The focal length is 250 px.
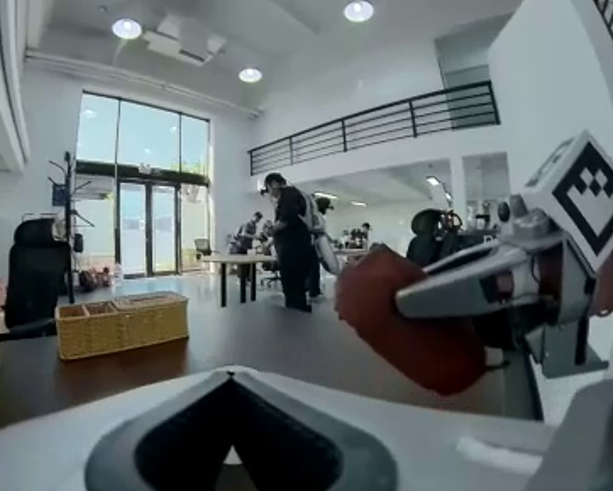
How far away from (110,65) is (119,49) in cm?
39.7

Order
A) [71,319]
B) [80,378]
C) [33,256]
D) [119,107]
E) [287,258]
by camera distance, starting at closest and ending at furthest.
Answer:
[80,378] < [71,319] < [33,256] < [287,258] < [119,107]

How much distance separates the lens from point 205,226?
6072 mm

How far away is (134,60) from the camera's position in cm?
377.8

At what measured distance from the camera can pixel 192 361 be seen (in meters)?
0.448

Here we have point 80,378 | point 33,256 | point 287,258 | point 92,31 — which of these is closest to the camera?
point 80,378

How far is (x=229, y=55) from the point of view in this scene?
482.6 centimetres

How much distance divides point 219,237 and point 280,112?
3.565 meters

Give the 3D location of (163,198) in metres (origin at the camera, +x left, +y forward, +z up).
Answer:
(3.255, 5.211, 1.118)

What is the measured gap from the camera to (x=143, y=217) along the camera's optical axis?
481.2cm

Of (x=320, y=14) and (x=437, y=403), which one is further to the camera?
(x=320, y=14)

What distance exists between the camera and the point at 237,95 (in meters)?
6.001

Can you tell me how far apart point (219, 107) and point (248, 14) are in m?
2.620

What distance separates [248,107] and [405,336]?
7326 millimetres

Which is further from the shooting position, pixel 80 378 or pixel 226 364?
pixel 226 364

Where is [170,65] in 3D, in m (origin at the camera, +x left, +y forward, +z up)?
(2.763, 4.425, 4.133)

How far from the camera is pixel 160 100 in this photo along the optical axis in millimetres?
4757

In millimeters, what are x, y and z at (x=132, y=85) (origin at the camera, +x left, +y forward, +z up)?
(3525, 4124, 3609)

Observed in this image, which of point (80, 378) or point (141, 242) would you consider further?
point (141, 242)

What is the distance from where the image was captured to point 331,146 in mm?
5460

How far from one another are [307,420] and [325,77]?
647.9cm

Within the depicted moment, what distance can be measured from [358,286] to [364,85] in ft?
19.078

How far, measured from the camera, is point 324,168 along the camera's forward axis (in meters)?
5.603
